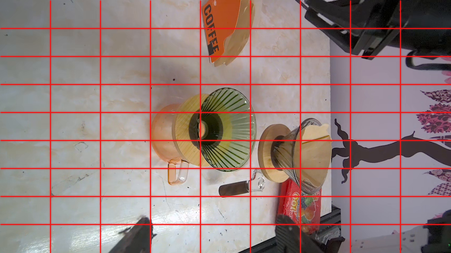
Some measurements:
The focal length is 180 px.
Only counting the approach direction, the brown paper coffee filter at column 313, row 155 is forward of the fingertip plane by 18 cm.
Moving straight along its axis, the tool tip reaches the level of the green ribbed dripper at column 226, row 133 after 17 cm.
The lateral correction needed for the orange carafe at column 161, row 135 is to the left.
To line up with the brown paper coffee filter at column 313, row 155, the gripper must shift right.
